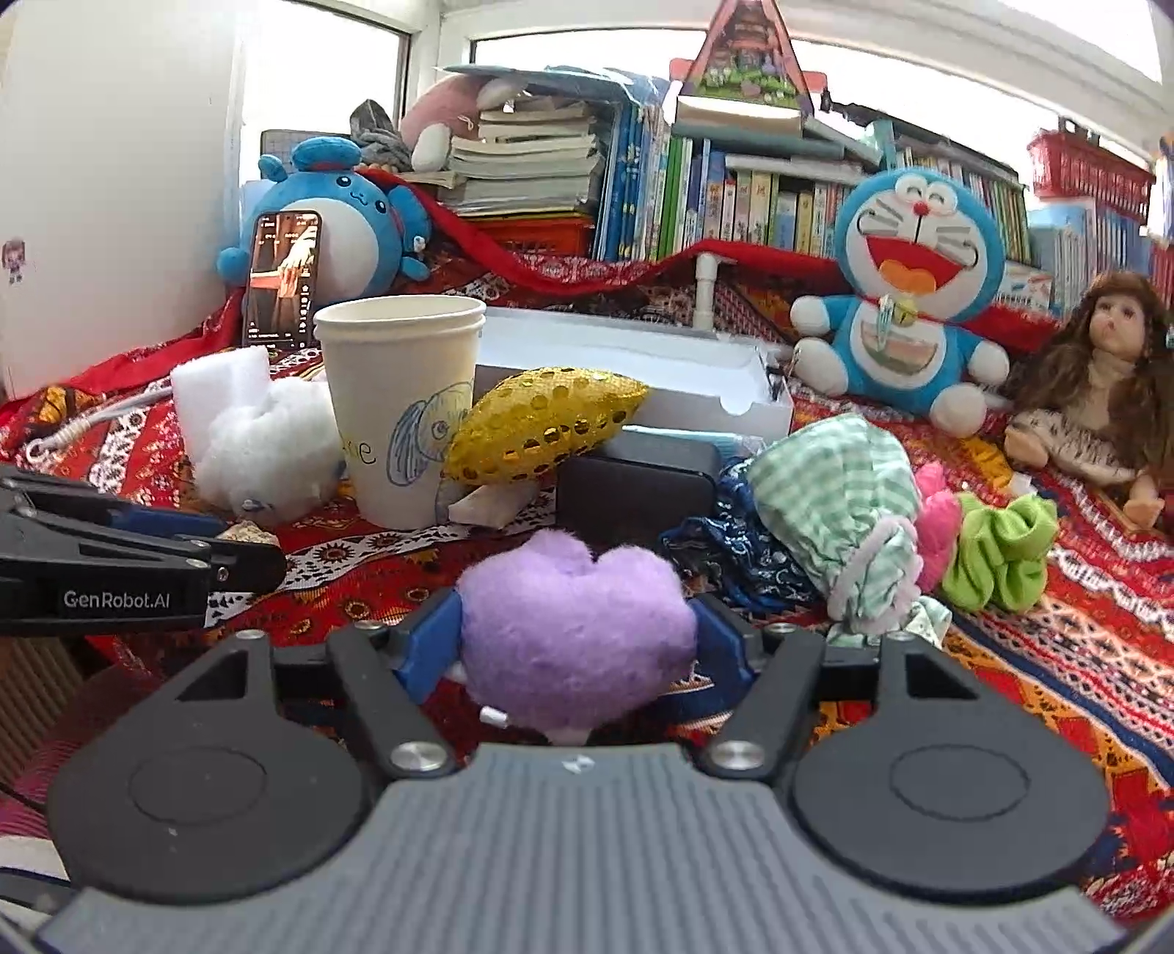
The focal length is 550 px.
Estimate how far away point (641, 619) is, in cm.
12.1
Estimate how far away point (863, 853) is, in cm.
3.7
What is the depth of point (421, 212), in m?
0.597
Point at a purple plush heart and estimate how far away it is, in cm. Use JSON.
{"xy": [572, 641], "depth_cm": 11.7}
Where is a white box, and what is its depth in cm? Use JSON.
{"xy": [687, 402], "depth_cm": 32.5}
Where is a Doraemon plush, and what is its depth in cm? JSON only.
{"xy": [919, 246], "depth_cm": 38.3}
